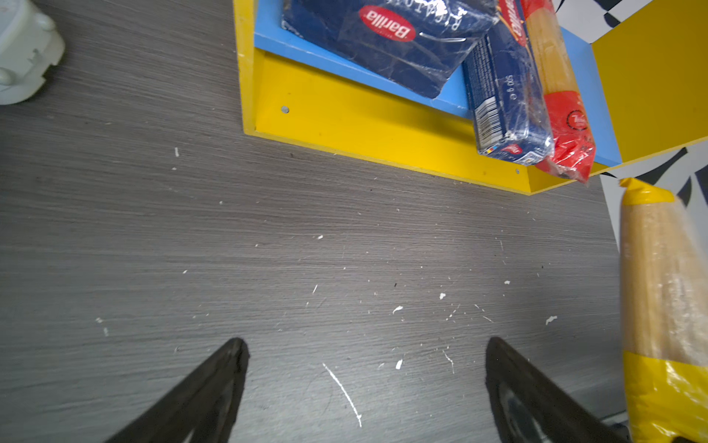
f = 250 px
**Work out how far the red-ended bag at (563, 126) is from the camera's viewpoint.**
~246 mm

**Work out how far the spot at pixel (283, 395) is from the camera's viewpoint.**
~254 mm

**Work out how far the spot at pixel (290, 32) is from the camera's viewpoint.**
~188 mm

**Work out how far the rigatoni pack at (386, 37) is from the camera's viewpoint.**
~170 mm

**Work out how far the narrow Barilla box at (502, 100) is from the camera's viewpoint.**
~217 mm

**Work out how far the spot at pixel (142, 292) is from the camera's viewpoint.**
~230 mm

